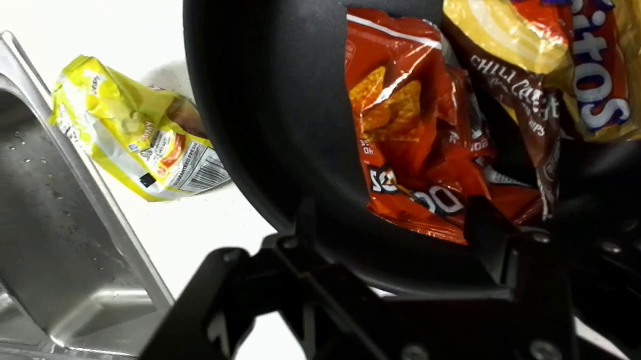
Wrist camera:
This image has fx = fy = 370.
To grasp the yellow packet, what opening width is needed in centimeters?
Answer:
7.6
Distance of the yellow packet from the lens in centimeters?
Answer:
26.0
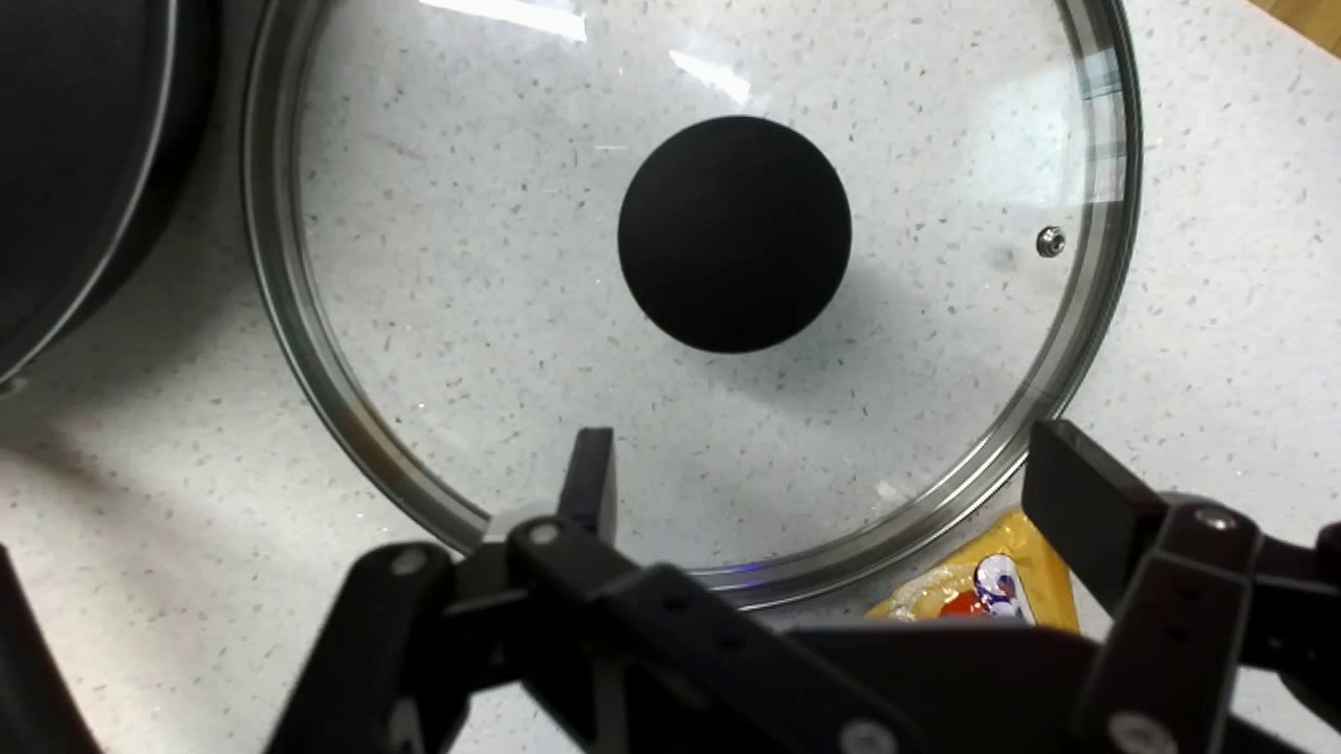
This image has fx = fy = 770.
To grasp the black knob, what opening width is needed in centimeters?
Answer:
5.6
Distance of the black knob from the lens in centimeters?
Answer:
18.2
